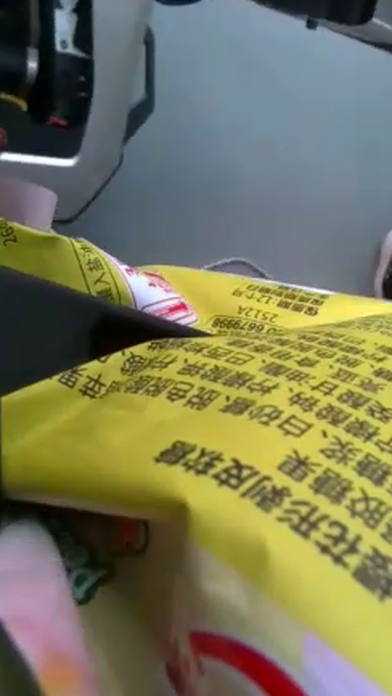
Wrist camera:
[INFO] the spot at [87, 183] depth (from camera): 1.03 metres
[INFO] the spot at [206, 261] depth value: 1.35 metres
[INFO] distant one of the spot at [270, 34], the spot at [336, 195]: The spot at [336, 195]
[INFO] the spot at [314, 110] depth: 1.45 metres
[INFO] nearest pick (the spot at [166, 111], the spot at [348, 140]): The spot at [166, 111]
